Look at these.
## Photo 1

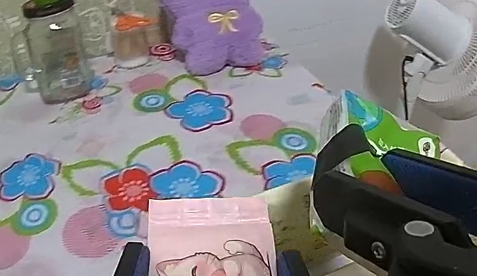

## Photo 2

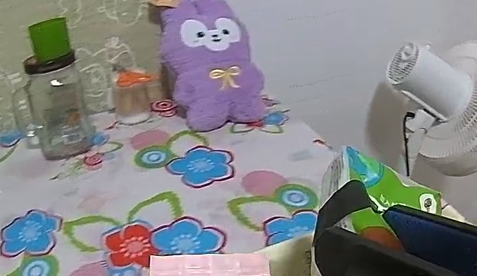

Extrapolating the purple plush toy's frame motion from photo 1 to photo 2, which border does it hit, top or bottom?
Bottom
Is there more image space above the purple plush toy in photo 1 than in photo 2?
No
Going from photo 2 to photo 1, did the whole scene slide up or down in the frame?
Up
